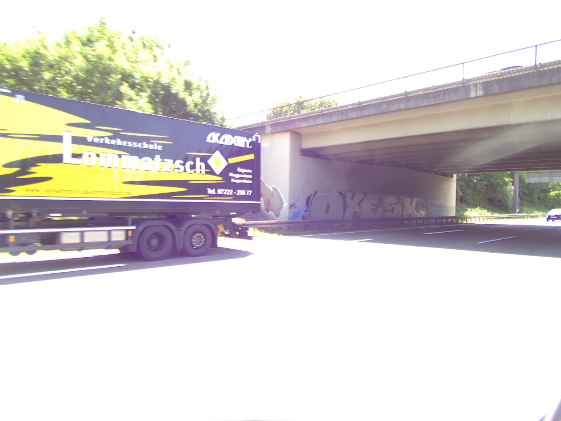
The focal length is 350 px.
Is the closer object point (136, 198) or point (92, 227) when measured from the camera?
point (92, 227)

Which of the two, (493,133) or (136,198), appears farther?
(493,133)

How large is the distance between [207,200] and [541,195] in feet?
308

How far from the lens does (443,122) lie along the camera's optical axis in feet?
56.9

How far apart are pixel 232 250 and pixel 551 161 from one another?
33.7 m

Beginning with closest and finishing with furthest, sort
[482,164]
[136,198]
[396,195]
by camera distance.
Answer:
[136,198]
[396,195]
[482,164]

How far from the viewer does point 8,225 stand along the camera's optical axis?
7.37 meters

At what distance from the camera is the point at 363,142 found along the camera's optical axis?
76.1 feet

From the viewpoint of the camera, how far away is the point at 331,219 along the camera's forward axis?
22129 millimetres

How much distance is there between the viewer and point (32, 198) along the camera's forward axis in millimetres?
7404

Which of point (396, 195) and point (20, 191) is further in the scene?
point (396, 195)

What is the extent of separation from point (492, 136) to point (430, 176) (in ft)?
52.0

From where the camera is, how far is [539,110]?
14.9 metres

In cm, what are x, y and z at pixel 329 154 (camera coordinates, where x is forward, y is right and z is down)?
(2716, 368, -417)

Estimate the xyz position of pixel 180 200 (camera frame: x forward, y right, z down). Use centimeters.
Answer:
(986, -291, -27)

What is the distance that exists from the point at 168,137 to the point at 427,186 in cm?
3192

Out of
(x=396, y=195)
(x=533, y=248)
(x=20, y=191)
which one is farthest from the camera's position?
(x=396, y=195)

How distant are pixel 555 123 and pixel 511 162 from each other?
693 inches

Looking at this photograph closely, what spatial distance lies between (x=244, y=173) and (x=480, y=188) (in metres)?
52.6

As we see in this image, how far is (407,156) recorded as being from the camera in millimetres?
30328

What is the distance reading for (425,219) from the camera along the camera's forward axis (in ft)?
106

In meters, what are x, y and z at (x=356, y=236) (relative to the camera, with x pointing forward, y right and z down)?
(17.58, 3.70, 1.25)

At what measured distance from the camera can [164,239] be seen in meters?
9.85
